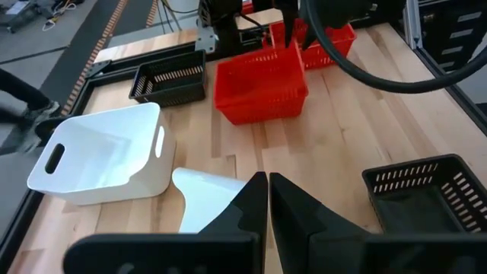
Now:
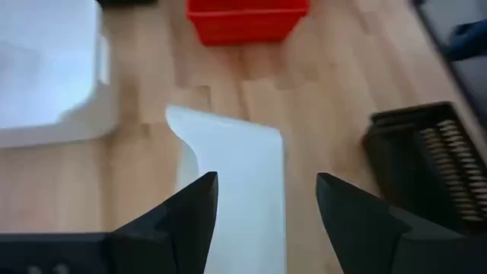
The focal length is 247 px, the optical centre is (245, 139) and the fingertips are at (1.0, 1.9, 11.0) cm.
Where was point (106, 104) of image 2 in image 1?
[160, 171]
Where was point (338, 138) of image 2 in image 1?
[347, 192]
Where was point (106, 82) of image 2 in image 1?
[158, 156]
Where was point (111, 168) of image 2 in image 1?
[159, 219]
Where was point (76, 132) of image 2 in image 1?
[138, 190]
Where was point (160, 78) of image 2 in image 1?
[201, 151]
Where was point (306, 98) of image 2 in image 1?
[315, 160]
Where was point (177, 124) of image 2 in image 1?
[181, 179]
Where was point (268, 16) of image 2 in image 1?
[276, 99]
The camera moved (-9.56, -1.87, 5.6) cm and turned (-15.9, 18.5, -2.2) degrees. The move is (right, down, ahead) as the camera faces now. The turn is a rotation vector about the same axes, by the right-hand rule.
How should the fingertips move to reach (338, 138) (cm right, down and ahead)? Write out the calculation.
Match in image 1: (347, 192)
Lens distortion: small
Without the rotation = (347, 192) rotated by (15.9, -18.5, 2.2) degrees = (260, 123)
Disparity in x = 260 - 338 = -78 px
Pixels from centre = 260 - 245 = 15 px
Depth = (focal length * move right - pixels from centre * move ahead) / disparity = (247 * (-9.56) - 15 * 5.6) / (-78) = (-2361.32 - 84) / (-78) = -2445.32 / (-78) = 31.4 cm
Right of the camera = (x - centre x) * depth / focal length = (338 - 245) * 31.4 / 247 = 11.8 cm
Down from the camera = (y - centre y) * depth / focal length = (138 - 139) * 31.4 / 247 = -0.1 cm
Offset = (right, down, depth) - fingertips = (11.8, -0.1, 31.4) - (1.0, 1.9, 11.0) = (10.8, -2.0, 20.4) cm
Between the fingers? no
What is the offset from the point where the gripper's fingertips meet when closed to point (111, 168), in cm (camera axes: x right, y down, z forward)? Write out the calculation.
Match in image 1: (159, 219)
Lens distortion: small
Without the rotation = (159, 219) rotated by (15.9, -18.5, 2.2) degrees = (60, 150)
Disparity in x = 60 - 111 = -51 px
Pixels from centre = 60 - 245 = -185 px
Depth = (focal length * move right - pixels from centre * move ahead) / disparity = (247 * (-9.56) - (-185) * 5.6) / (-51) = (-2361.32 - (-1036)) / (-51) = -1325.32 / (-51) = 26.0 cm
Right of the camera: about -14.3 cm
Down from the camera: about 3.1 cm
Offset = (right, down, depth) - fingertips = (-14.3, 3.1, 26.0) - (1.0, 1.9, 11.0) = (-15.3, 1.2, 15.0) cm
Between the fingers? no
